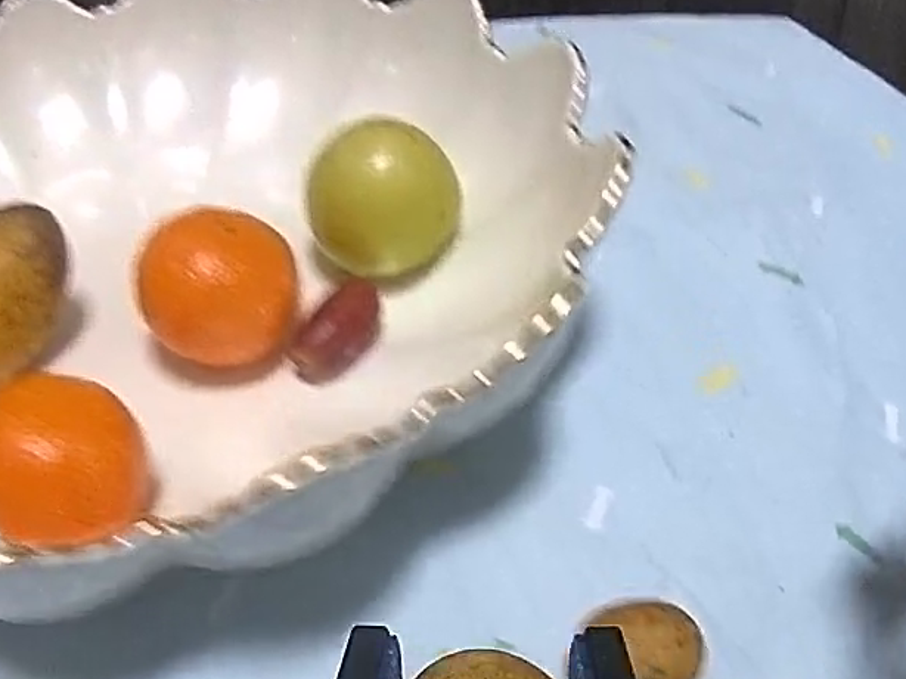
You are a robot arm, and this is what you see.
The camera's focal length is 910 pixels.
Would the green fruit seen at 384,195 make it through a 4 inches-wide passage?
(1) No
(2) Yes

2

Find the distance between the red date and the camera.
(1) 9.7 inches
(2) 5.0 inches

1

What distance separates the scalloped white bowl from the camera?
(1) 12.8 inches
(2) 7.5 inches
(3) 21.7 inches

1

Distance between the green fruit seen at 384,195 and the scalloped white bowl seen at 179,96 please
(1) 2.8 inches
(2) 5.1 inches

2

